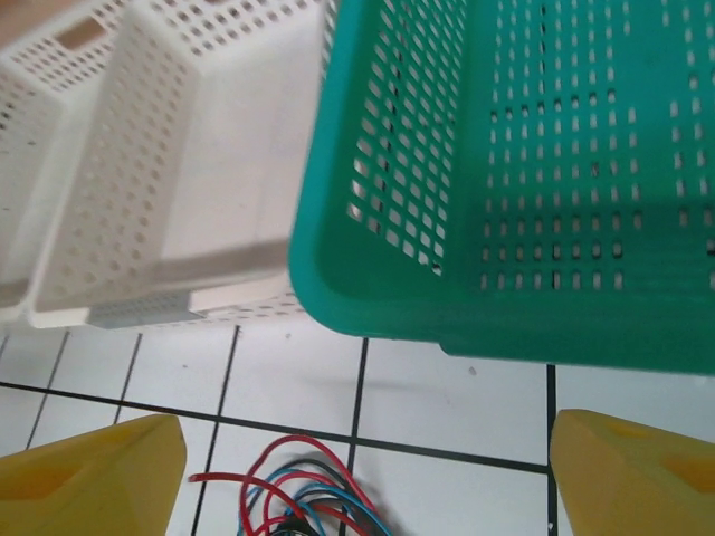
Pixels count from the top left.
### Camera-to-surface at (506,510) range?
Around 19.6 cm

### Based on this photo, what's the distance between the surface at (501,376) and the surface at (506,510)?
Around 5.9 cm

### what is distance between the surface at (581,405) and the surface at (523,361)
Around 10.3 cm

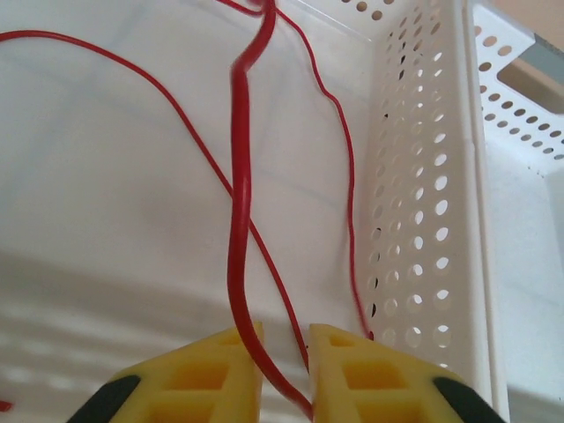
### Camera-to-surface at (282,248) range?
Around 19.6 cm

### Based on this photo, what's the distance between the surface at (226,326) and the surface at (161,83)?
Around 14.2 cm

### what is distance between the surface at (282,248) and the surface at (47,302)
Around 11.3 cm

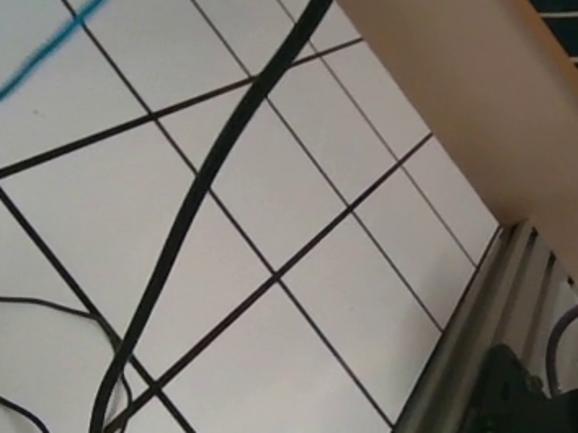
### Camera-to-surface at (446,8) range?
Around 58.9 cm

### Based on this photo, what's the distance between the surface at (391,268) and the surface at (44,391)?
Around 24.2 cm

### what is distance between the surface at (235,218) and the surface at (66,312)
Around 11.4 cm

